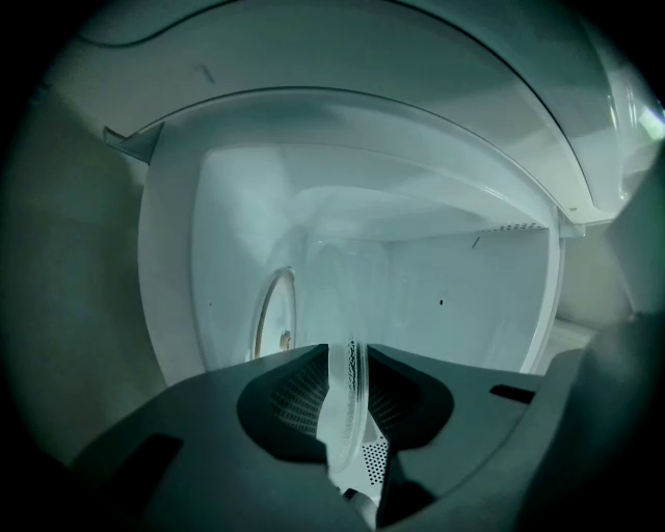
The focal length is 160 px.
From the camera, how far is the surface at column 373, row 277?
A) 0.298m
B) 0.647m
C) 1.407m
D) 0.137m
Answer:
A)
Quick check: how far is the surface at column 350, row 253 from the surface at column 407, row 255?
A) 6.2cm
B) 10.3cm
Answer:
B)
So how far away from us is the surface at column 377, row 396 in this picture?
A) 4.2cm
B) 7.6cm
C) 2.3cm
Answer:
B)
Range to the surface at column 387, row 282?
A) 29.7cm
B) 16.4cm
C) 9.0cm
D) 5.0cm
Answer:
A)
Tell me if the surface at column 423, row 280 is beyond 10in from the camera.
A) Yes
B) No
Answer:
B)
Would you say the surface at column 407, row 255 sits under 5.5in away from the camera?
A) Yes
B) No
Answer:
B)
